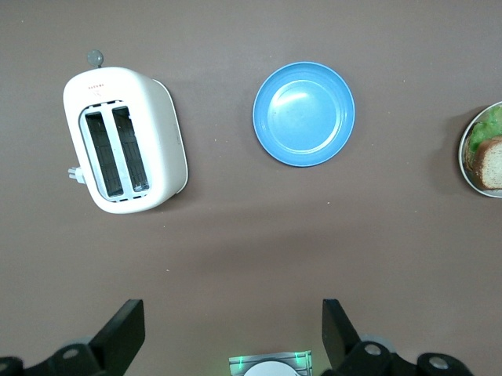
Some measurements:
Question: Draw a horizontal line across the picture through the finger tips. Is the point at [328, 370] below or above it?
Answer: below

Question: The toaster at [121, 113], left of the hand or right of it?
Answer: left

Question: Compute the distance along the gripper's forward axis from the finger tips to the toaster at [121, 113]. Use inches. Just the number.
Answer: 13

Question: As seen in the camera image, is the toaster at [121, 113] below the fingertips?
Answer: no

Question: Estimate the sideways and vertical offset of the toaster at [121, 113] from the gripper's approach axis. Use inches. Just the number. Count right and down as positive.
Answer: -8, -6

